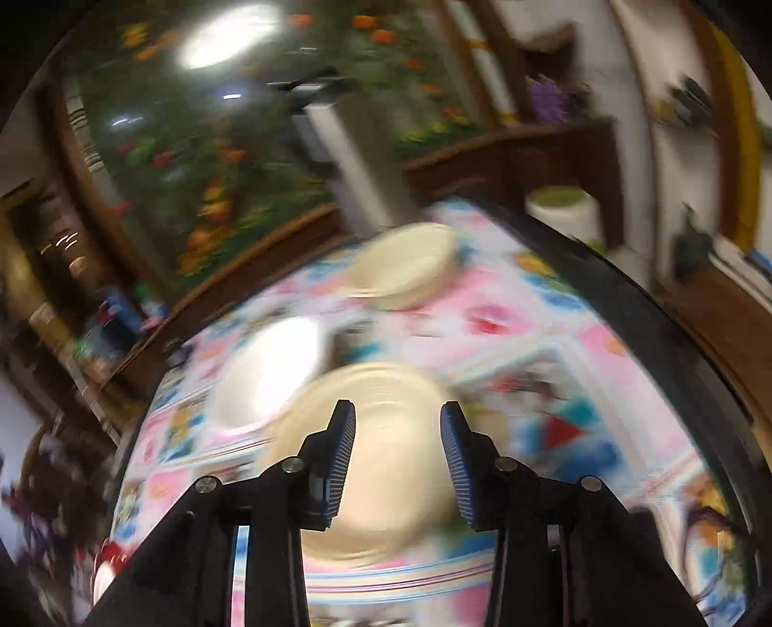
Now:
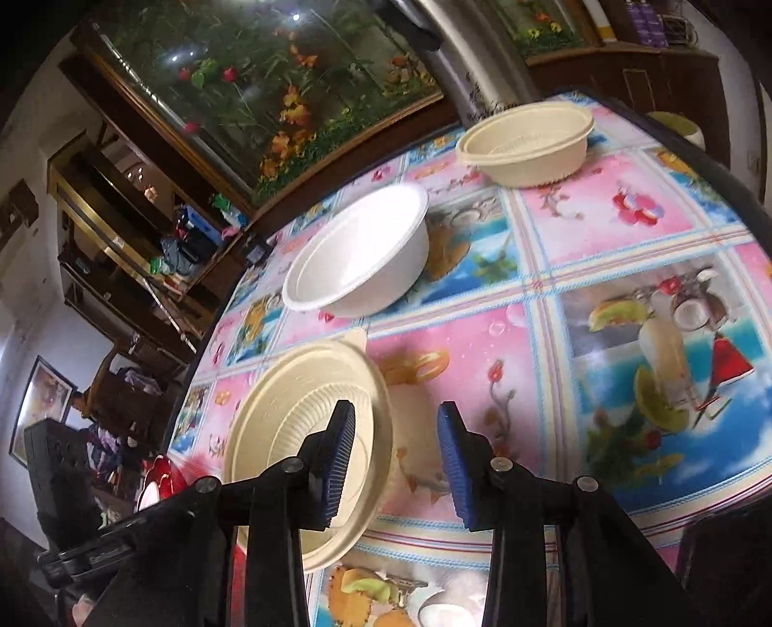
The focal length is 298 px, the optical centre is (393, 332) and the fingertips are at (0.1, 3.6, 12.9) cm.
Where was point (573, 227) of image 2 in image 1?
[434, 344]
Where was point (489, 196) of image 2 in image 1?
[369, 319]
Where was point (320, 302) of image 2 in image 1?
[236, 428]
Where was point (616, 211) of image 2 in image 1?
[469, 325]
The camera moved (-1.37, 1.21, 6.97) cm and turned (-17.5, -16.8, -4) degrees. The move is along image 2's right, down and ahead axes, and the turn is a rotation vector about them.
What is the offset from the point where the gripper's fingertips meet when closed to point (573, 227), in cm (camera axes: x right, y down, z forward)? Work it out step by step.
In image 1: (434, 344)
Lens distortion: too large to triangulate
Depth by eye ≈ 18.0 cm
Right of the camera ≈ 13.2 cm
Down from the camera ≈ -7.7 cm
From the fingertips = (right, down, depth) − fingertips = (13.2, -7.7, 18.0) − (0.1, 3.6, 12.9) = (13.1, -11.3, 5.1) cm
Would closing now pinch that exact spot? no
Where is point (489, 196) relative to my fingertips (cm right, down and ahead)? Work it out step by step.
In image 1: (369, 319)
Lens distortion: too large to triangulate
Depth by eye ≈ 26.0 cm
Right of the camera ≈ 9.3 cm
Down from the camera ≈ -13.4 cm
From the fingertips = (right, down, depth) − fingertips = (9.3, -13.4, 26.0) − (0.1, 3.6, 12.9) = (9.2, -17.0, 13.1) cm
Would closing now pinch that exact spot? no
